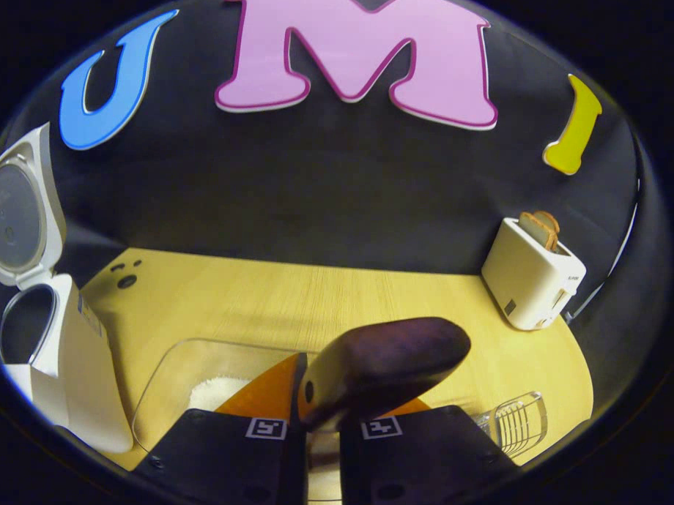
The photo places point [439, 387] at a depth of ten inches.
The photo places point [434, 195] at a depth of fourteen inches.
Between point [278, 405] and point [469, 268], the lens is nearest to point [278, 405].
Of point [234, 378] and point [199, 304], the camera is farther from point [199, 304].
